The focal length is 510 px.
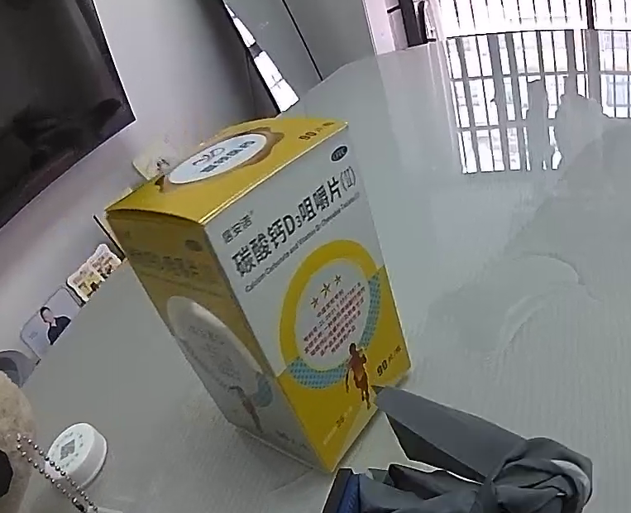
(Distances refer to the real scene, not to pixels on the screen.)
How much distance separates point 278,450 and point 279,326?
0.08 m

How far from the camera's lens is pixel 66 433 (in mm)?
250

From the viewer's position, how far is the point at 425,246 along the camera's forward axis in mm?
305

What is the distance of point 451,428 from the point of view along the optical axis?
0.339 feet

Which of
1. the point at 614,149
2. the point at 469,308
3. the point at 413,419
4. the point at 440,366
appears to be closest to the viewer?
the point at 413,419

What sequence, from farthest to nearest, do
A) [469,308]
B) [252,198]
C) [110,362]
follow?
[110,362] > [469,308] > [252,198]

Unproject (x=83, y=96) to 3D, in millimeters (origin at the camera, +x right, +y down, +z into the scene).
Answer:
(-646, -461, 1251)

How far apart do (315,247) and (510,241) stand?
163mm

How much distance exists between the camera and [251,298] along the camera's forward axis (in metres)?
0.15

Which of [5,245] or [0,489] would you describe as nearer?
[0,489]

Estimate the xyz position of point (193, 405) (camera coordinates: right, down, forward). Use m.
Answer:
(-0.065, 0.073, 0.251)

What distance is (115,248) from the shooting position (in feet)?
4.38

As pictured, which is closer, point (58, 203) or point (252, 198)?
point (252, 198)

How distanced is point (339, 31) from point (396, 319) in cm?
219.5

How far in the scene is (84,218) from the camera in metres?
1.33

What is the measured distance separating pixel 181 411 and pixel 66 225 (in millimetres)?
1204

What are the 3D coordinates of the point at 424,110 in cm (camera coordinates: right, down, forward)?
(11.3, -16.6, 54.5)

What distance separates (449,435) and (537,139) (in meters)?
0.37

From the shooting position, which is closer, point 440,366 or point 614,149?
point 440,366

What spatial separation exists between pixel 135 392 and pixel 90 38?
133.3cm

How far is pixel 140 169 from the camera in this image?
1.48m

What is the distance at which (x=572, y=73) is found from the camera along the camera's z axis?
1.882 ft

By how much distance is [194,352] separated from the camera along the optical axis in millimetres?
197
